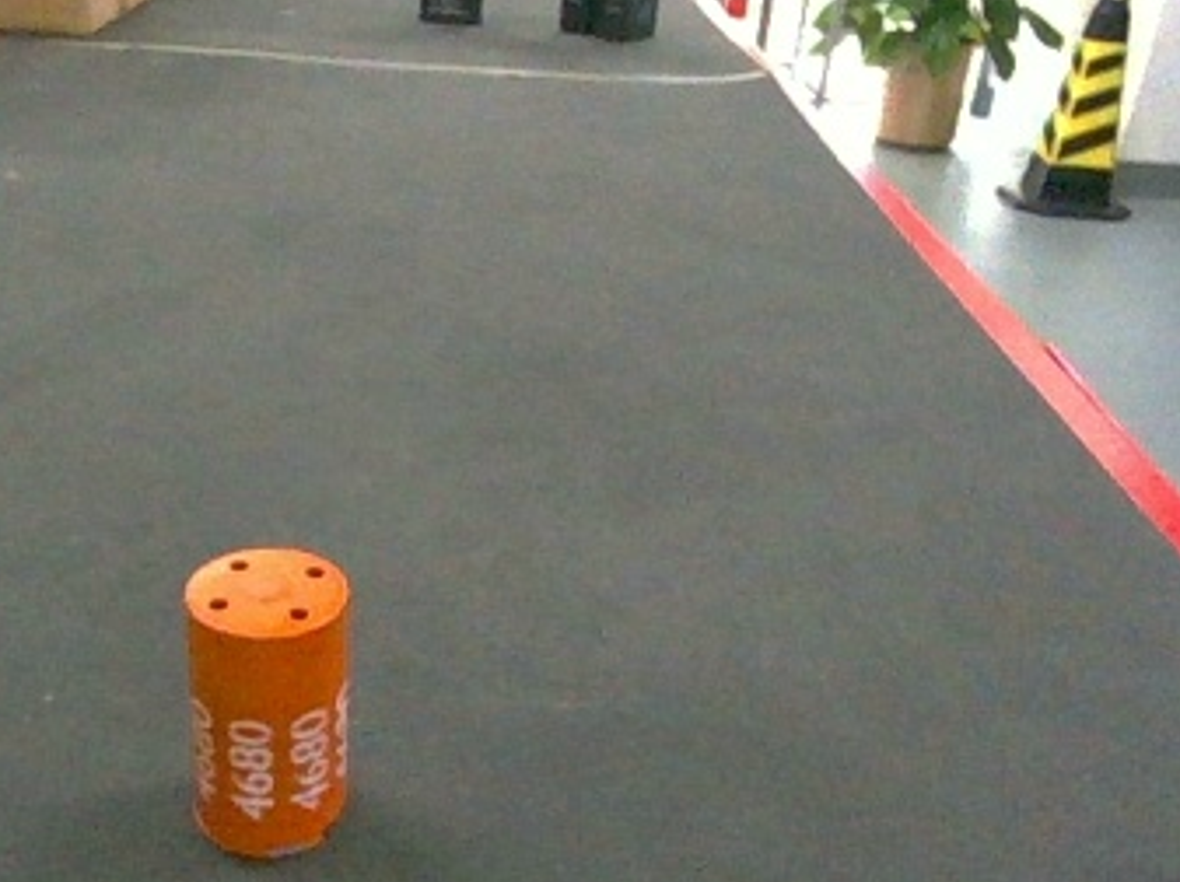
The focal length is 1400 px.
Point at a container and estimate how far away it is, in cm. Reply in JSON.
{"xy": [271, 610], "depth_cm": 36.9}
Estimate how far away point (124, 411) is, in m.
0.632
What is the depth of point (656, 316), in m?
0.773
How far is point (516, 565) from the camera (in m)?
0.531
